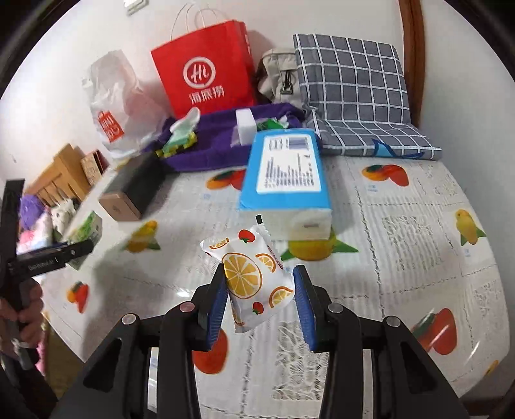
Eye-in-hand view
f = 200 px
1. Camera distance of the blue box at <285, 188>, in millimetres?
I'd say 192 mm.
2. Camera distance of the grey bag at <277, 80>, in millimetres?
I'd say 400 mm.
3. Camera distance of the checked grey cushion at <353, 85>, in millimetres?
I'd say 319 mm.
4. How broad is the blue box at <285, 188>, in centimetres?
I'd put it at 8.5 cm.
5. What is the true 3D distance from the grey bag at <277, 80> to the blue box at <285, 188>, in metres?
Estimated: 0.372 m.
